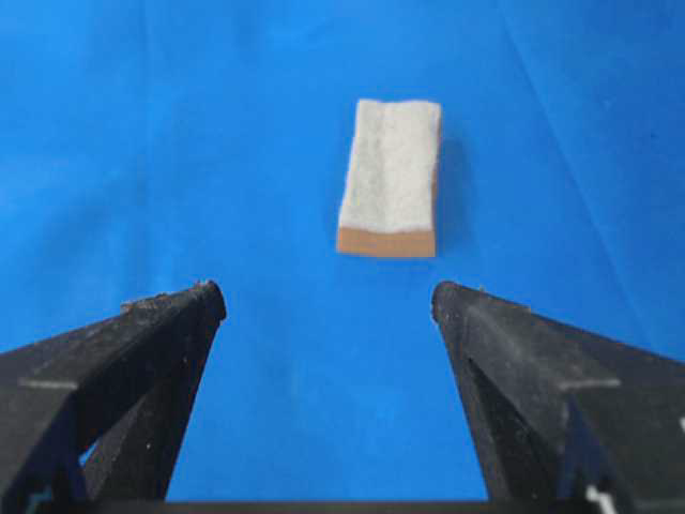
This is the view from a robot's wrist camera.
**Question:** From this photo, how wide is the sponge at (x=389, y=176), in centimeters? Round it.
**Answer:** 5 centimeters

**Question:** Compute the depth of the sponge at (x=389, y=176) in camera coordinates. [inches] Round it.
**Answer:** 17 inches

